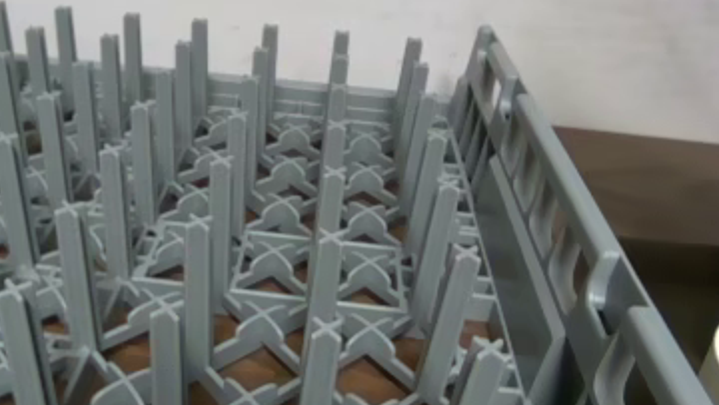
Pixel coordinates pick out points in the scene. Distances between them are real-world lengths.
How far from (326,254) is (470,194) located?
0.204 metres

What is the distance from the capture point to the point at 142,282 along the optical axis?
0.333 m

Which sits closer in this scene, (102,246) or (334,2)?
(102,246)

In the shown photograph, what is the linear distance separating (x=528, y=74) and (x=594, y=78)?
0.056 metres

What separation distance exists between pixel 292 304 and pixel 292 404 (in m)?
0.059

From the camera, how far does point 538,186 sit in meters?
0.344

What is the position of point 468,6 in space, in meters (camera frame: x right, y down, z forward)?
(0.088, -0.164, 0.567)

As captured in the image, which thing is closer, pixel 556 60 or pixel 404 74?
pixel 404 74

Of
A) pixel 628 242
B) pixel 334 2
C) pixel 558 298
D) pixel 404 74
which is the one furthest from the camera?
pixel 334 2

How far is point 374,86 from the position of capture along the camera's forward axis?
60.0 centimetres

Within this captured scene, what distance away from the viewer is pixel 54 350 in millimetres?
283

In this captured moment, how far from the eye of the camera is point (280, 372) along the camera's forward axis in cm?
30.5

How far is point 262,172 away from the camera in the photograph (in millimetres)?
461

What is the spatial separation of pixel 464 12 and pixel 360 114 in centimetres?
12.6

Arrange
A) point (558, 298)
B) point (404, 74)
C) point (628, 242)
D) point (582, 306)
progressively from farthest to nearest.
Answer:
point (404, 74), point (628, 242), point (558, 298), point (582, 306)

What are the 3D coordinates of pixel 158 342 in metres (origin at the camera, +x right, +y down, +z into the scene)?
(-0.070, 0.049, 0.217)

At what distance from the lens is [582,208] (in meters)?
0.288

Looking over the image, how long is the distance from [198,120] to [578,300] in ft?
1.045

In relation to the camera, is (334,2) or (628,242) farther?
(334,2)

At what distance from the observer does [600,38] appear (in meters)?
0.584

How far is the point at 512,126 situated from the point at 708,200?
0.229m

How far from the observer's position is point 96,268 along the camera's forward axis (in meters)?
0.338

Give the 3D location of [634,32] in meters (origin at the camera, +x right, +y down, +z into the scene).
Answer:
(0.225, -0.141, 0.582)
